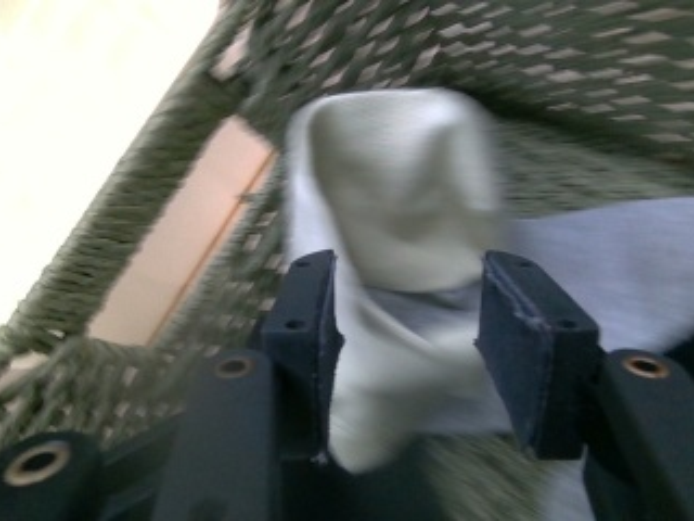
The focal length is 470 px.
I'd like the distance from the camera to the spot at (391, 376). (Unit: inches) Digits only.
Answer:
5.2
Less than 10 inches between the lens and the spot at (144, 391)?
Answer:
yep
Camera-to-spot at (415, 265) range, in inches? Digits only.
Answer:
6.4
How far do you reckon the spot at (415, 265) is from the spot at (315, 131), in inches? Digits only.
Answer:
2.2
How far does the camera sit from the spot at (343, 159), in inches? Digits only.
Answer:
6.0
